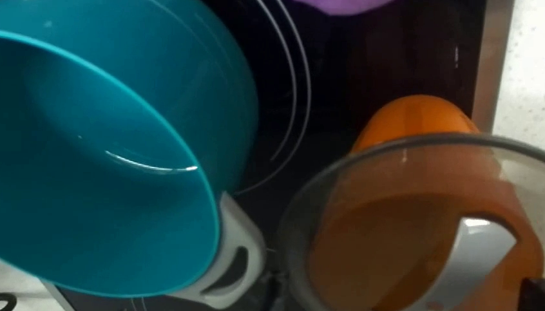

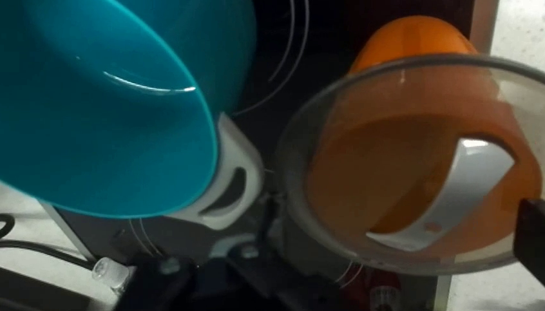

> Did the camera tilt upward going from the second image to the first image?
Yes
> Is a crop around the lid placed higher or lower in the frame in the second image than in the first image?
Higher
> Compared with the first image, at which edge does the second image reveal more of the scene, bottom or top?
Bottom
